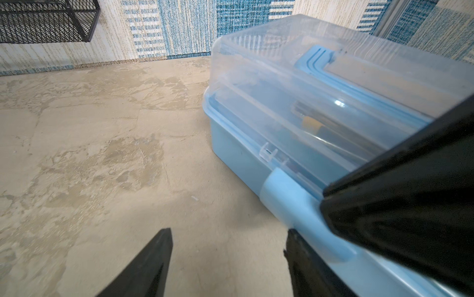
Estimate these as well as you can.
For the TCP to reach the lid at pixel 318,123, what translation is needed in the TCP frame?
0.058 m right, 0.052 m up, 0.036 m forward

In the gripper frame, how far must I translate up or down so I'm aligned with the latch at pixel 282,190?
0.028 m up

Which way should I jog the tool to line it up with the latch at pixel 282,190, left or right?
Right

How far ahead of the fingertips is the latch at pixel 282,190, measured along the gripper's pointing direction?
0.006 m

